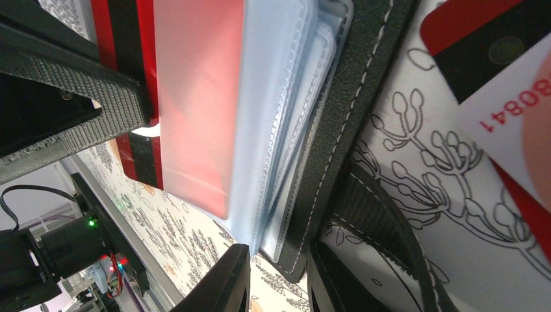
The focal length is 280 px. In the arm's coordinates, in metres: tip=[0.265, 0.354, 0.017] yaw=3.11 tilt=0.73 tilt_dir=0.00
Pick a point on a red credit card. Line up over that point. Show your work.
Red credit card: pixel (128, 47)
Where the gripper would land: (288, 252)
Gap right in the image ≈ -0.055 m
Gap up in the image ≈ 0.065 m
Image right, in the arm's axes = (cos(yaw), sin(yaw)) = (cos(3.11), sin(3.11)) = (-1.000, 0.032)
Image up, in the arm's axes = (-sin(yaw), cos(yaw)) = (-0.032, -1.000)
Move = gap right × image right + gap up × image up = -0.055 × (-1.000, 0.032) + 0.065 × (-0.032, -1.000) = (0.053, -0.067) m
Goal = tip + move = (0.265, 0.354) + (0.053, -0.067) = (0.318, 0.287) m
Length of the move = √(0.053² + (-0.067)²) = 0.085 m
Lined up before moving (within 0.02 m)? 0.085 ≥ 0.02, so no
